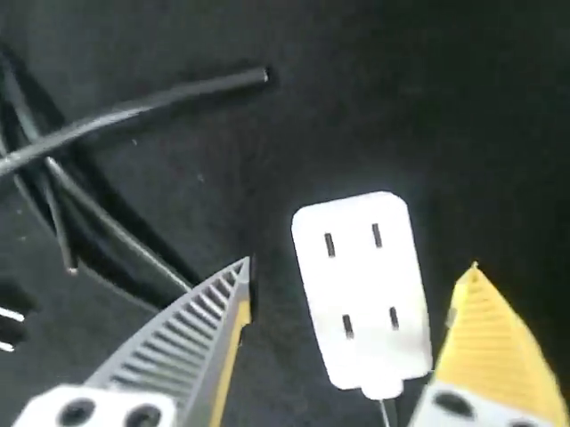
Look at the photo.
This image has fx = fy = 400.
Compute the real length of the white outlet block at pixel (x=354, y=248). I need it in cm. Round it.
6 cm
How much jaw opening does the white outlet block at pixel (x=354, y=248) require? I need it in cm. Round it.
3 cm
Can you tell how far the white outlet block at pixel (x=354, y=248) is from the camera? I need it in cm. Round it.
10 cm
